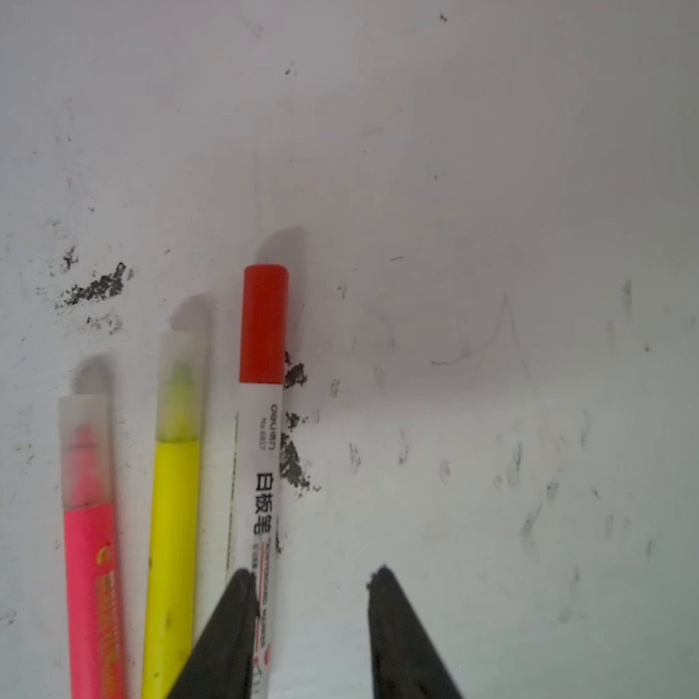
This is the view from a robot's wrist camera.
To touch the red cap at x=265, y=326, the robot must shift its gripper 15 mm left, 27 mm up and 74 mm forward.
